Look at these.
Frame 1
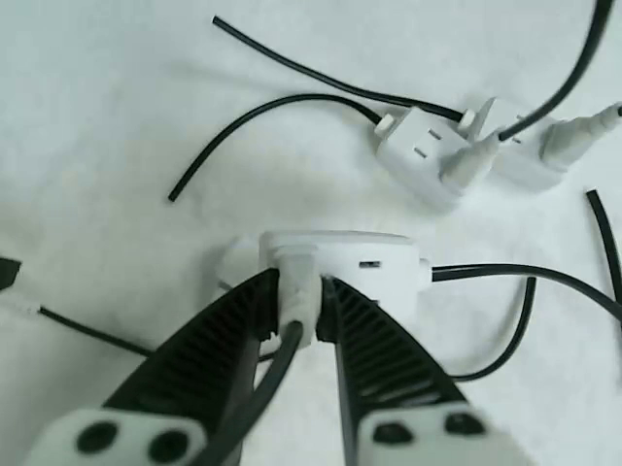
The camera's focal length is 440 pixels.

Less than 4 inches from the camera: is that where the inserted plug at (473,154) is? no
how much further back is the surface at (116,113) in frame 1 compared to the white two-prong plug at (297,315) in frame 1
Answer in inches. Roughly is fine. 4 inches
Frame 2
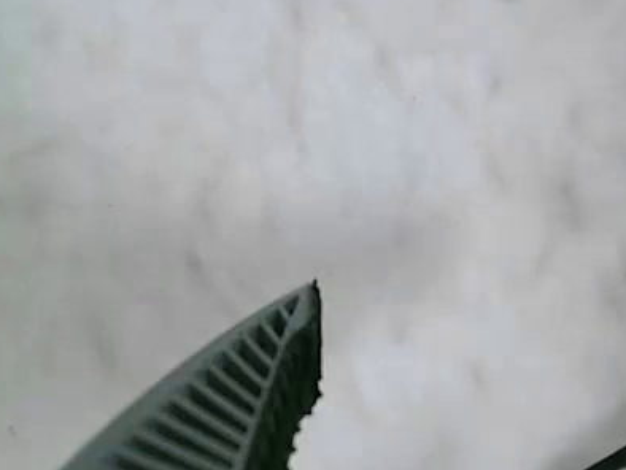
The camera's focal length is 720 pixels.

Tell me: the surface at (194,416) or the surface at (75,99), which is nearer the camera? the surface at (194,416)
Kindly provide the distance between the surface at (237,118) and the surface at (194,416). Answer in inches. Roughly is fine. 4 inches
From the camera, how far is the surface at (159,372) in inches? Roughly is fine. 7 inches
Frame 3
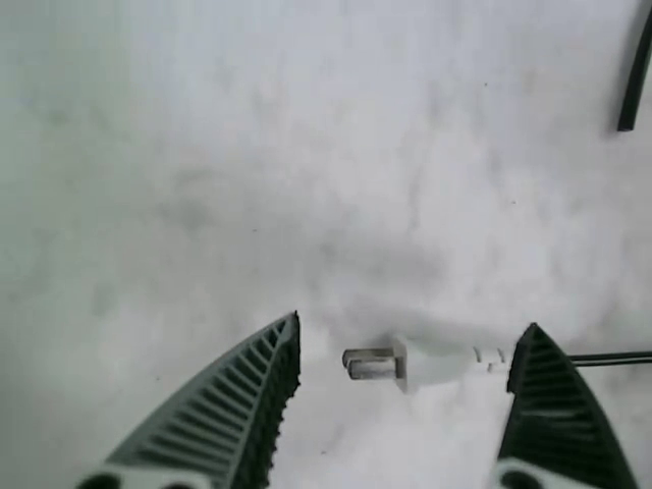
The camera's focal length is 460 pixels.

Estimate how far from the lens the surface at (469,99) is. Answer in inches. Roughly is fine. 5 inches
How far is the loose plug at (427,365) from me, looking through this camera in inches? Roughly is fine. 5 inches
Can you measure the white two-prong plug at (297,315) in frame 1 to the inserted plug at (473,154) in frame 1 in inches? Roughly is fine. 4 inches
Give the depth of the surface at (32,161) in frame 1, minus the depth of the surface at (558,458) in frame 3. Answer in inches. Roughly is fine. 5 inches
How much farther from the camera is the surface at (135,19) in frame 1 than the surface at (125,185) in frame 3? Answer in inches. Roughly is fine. 4 inches
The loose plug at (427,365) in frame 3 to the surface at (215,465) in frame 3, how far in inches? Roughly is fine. 3 inches
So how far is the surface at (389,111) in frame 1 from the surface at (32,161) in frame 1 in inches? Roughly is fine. 7 inches
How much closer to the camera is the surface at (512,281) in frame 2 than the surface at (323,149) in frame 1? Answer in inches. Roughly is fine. 2 inches
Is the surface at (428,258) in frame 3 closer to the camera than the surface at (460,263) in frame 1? yes
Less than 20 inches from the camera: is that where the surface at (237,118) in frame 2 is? yes
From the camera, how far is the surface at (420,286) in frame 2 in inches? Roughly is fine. 7 inches
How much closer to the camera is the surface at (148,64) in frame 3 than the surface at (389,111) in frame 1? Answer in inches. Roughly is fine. 4 inches
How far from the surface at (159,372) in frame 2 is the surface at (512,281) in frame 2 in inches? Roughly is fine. 3 inches
